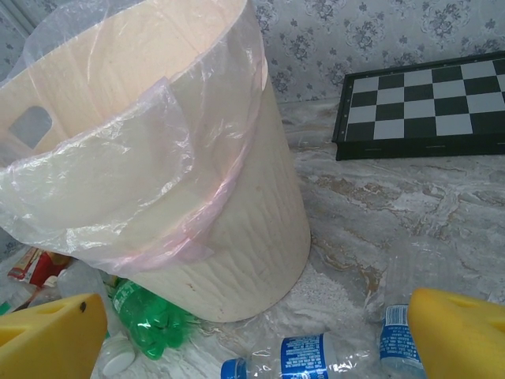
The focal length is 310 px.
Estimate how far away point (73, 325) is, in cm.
7.9
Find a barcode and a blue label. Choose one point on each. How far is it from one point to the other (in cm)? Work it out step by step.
Barcode: at (395, 312), depth ≈ 27.5 cm
Blue label: at (302, 353), depth ≈ 27.9 cm
Offset in the image plane ≈ 9.2 cm
Depth offset = 27.9 − 27.5 = 0.4 cm
Total distance = √(offset in the image plane² + depth offset²) = √(9.2² + 0.4²) = 9.2 cm
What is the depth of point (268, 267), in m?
0.32
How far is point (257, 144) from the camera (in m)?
0.23
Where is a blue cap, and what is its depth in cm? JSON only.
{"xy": [233, 367], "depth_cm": 30.8}
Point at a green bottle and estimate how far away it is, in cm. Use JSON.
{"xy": [158, 325], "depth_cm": 34.7}
